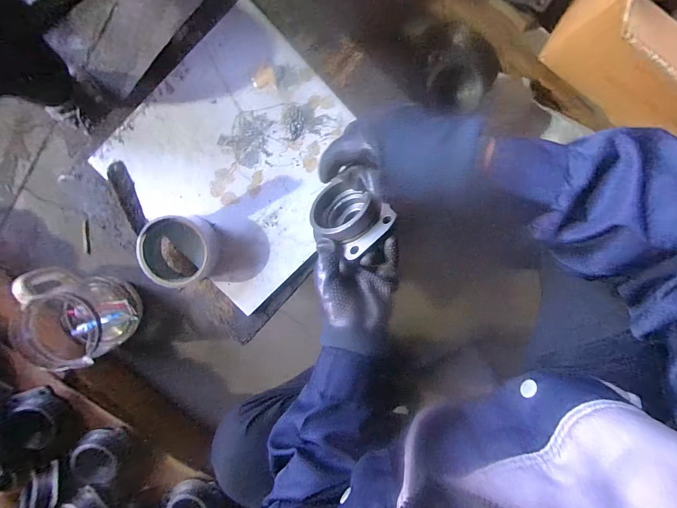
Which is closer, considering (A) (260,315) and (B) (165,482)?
(A) (260,315)

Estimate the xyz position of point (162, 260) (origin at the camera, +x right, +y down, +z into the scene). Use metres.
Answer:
(-0.242, 0.009, 0.446)

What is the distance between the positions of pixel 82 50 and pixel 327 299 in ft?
2.60

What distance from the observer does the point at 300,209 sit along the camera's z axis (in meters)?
0.46

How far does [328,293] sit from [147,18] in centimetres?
72.8

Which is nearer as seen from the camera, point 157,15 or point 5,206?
point 157,15

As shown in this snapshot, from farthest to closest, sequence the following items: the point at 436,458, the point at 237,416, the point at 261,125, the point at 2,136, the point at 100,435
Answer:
the point at 2,136
the point at 100,435
the point at 261,125
the point at 237,416
the point at 436,458

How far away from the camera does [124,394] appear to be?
0.69 m

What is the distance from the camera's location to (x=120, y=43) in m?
0.68

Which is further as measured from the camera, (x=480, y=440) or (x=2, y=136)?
(x=2, y=136)

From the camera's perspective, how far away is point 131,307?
71.4 cm

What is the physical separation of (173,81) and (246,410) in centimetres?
43.3

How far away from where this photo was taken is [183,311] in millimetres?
758

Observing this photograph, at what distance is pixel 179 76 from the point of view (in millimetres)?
428

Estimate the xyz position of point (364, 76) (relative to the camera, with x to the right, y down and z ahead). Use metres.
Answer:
(0.036, -0.243, 0.444)

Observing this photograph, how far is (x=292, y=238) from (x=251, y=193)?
0.08 metres

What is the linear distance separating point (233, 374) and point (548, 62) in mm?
933

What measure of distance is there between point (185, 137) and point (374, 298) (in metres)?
0.33

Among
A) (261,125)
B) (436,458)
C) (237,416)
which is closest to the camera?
(436,458)

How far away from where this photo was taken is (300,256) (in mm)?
463

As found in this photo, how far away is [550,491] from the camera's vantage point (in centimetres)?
18.3

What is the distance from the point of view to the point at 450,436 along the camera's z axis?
242 millimetres

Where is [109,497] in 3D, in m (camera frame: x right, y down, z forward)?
(-0.440, 0.467, 0.622)
